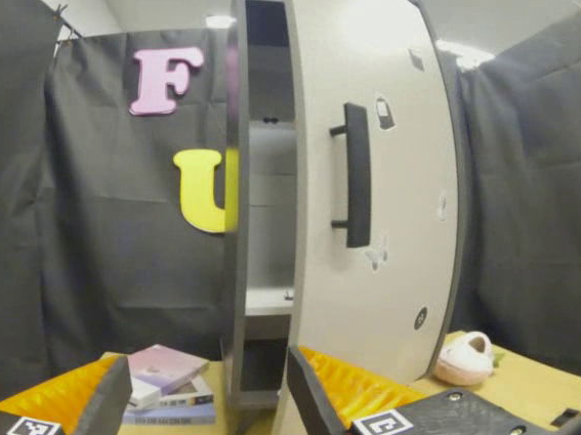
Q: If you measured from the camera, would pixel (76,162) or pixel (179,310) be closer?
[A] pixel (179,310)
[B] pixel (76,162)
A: B
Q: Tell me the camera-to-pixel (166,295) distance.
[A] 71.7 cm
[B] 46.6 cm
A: A
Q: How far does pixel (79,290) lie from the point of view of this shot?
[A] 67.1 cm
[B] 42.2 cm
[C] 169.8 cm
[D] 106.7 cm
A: A
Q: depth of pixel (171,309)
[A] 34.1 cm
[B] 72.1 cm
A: B
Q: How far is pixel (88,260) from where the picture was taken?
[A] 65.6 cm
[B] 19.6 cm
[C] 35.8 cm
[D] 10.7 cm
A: A
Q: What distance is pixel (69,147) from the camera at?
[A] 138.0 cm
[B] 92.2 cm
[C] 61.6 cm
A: C
